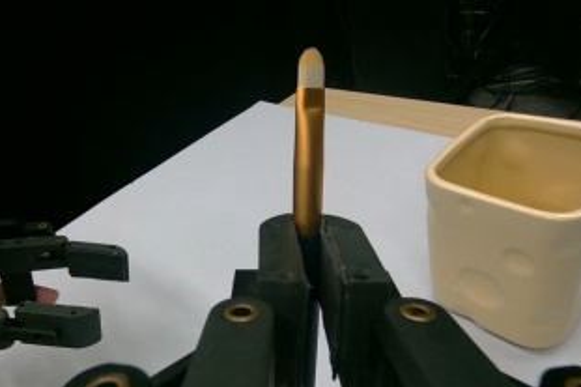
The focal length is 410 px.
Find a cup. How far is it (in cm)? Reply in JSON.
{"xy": [533, 176], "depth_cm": 25.0}
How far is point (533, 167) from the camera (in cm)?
24.7
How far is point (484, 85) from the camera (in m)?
1.677
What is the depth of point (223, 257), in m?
0.385
